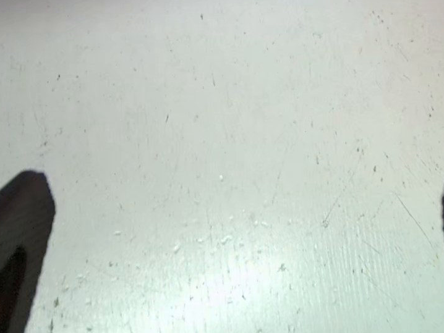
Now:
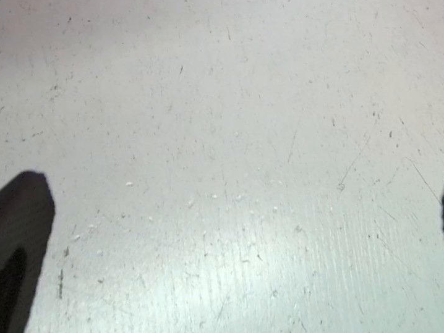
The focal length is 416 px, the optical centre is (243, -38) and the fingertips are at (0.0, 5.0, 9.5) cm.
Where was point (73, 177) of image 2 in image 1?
[62, 229]
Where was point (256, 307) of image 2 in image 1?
out of view
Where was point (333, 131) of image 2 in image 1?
[317, 169]
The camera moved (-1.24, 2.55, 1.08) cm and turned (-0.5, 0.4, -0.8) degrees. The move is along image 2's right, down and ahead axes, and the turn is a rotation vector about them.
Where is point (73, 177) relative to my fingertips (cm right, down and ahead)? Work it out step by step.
Match in image 1: (62, 229)
Lens distortion: small, but non-square pixels can throw off triangulation
Depth by eye ≈ 18.8 cm
Right of the camera ≈ -7.7 cm
Down from the camera ≈ 9.1 cm
Offset = (right, down, depth) − fingertips = (-7.7, 9.1, 18.8) − (0.0, 5.0, 9.5) = (-7.7, 4.1, 9.3) cm
Between the fingers? no
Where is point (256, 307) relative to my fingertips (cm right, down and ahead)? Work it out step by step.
Match in image 1: out of view, so can't triangulate
Depth by eye ≈ 21.9 cm
Right of the camera ≈ 0.7 cm
Down from the camera ≈ 17.1 cm
Offset = (right, down, depth) − fingertips = (0.7, 17.1, 21.9) − (0.0, 5.0, 9.5) = (0.7, 12.1, 12.4) cm
Between the fingers? no
